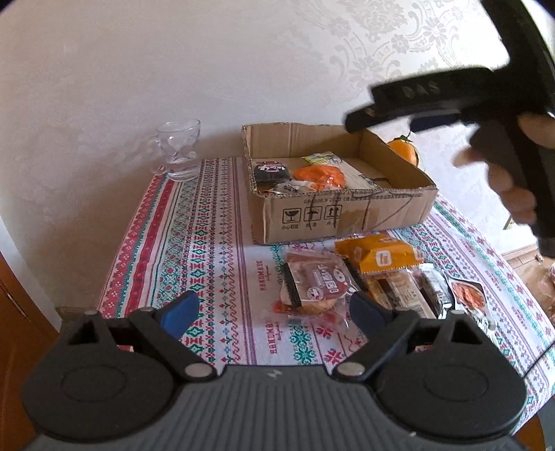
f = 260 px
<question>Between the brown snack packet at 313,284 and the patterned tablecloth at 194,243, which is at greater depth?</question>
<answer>The patterned tablecloth.</answer>
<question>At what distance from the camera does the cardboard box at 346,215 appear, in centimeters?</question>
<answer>About 29.2cm.</answer>
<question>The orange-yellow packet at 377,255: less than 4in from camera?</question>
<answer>No.</answer>
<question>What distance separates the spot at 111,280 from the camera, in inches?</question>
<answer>About 9.6in.</answer>
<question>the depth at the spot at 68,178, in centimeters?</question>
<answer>About 43.1cm.</answer>
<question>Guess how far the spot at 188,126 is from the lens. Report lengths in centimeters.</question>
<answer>About 41.0cm.</answer>
